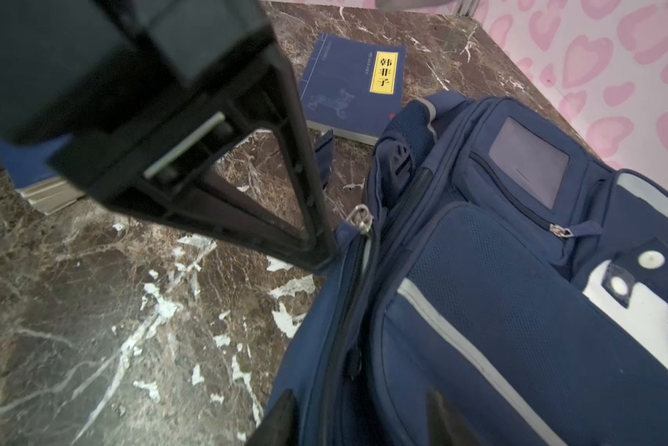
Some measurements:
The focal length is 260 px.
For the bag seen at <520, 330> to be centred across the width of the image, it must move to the left.
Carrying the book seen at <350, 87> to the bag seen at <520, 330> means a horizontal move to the right in the frame.
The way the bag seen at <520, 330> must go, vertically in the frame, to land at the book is up.
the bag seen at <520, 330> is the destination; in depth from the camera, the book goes closer
